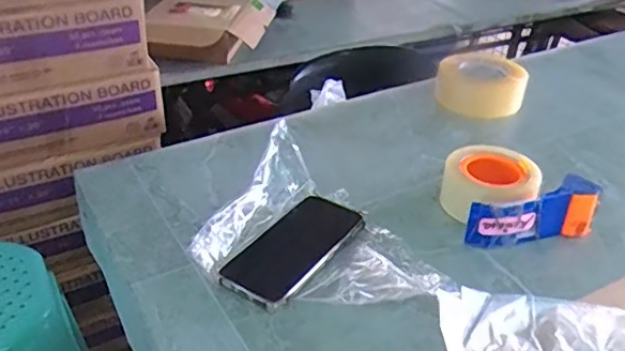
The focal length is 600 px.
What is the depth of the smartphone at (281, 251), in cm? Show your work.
Edge pixels: (242, 294), (347, 207)
Physical span parallel to the image plane ≈ 14.2 cm
Apparent span = √((347 - 242)² + (294 - 207)²) = 136 px
Depth = focal length × physical span / apparent span = 600 × 14.2 / 136 = 62.6 cm
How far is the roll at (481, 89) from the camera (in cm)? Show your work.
Edge pixels: (435, 85), (527, 85)
Physical span parallel to the image plane ≈ 14.7 cm
Apparent span = 527 - 435 = 92 px
Depth = focal length × physical span / apparent span = 600 × 14.7 / 92 = 95.9 cm
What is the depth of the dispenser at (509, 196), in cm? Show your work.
Edge pixels: (440, 186), (595, 214)
Physical span parallel to the image plane ≈ 18.1 cm
Apparent span = √((595 - 440)² + (214 - 186)²) = 158 px
Depth = focal length × physical span / apparent span = 600 × 18.1 / 158 = 68.7 cm
